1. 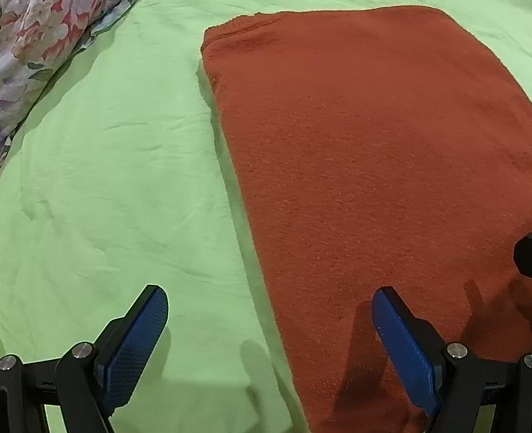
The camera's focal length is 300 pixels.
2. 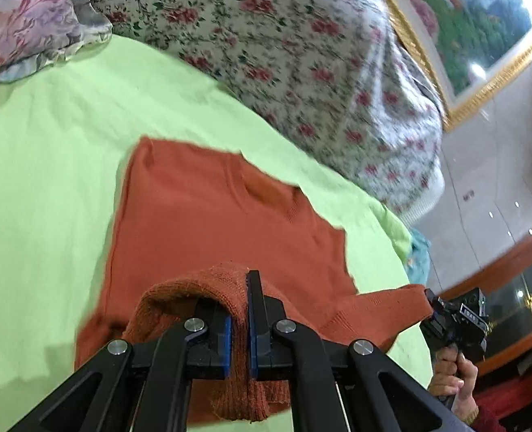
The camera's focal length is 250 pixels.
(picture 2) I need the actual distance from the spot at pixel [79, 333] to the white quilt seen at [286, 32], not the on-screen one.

51 cm

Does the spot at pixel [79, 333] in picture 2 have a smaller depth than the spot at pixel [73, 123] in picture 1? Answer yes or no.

Yes

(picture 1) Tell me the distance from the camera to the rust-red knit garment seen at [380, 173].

15 cm

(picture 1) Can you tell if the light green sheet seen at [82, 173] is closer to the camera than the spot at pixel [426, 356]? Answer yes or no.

No

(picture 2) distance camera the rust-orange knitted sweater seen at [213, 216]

34 cm

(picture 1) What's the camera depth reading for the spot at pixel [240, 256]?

18 cm

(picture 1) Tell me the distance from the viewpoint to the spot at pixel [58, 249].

20 cm

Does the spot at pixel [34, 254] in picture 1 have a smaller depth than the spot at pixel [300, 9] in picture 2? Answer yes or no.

Yes

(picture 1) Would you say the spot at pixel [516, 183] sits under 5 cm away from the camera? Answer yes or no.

No

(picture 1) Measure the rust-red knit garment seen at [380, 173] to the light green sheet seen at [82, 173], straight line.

23 cm

